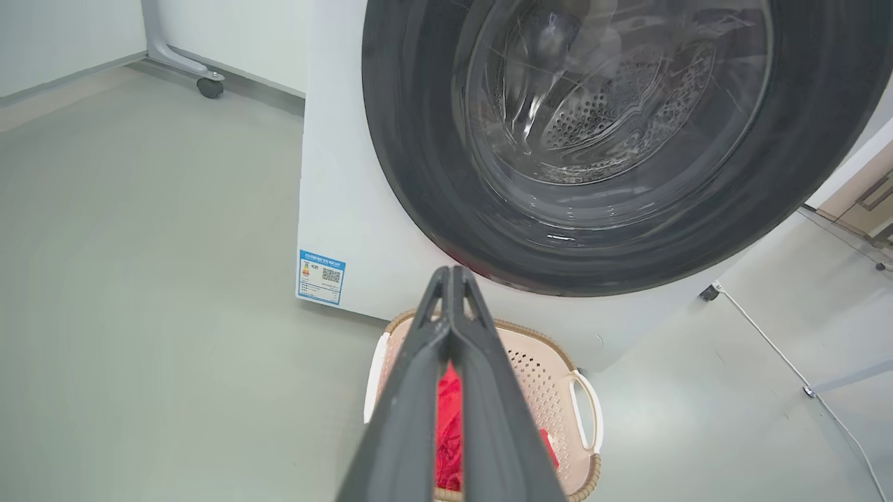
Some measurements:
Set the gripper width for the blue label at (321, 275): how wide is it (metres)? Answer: 0.074 metres
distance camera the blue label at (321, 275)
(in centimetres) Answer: 55.7 centimetres
